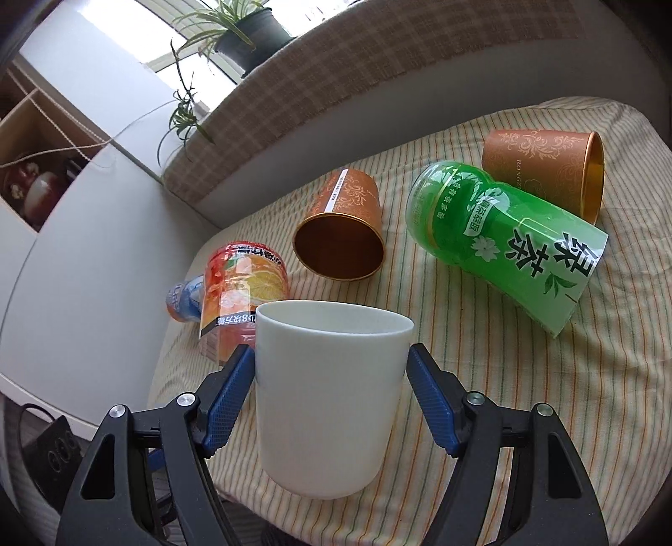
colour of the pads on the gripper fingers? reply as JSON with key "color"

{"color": "blue"}

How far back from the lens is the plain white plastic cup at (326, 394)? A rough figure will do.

Roughly 9 centimetres.

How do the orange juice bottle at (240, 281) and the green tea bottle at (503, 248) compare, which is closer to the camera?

It looks like the green tea bottle is nearer.

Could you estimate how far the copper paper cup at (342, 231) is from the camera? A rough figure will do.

22 centimetres or so.

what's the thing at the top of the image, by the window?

a potted plant

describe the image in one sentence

A gripper with blue pads holds a white cup above a striped cloth where two copper-coloured cups and a couple of drink bottles are lying, with a potted plant by the window behind.

